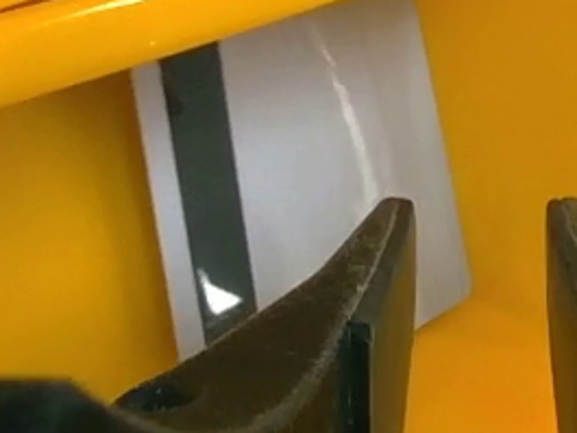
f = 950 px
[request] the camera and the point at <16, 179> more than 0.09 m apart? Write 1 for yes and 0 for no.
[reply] 1
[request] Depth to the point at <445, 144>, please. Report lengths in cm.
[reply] 22.6 cm
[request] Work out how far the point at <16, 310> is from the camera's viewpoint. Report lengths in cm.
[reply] 20.4 cm
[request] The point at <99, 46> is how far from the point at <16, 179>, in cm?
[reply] 8.4 cm
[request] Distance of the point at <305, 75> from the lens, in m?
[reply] 0.204 m
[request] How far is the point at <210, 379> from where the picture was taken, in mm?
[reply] 82 mm
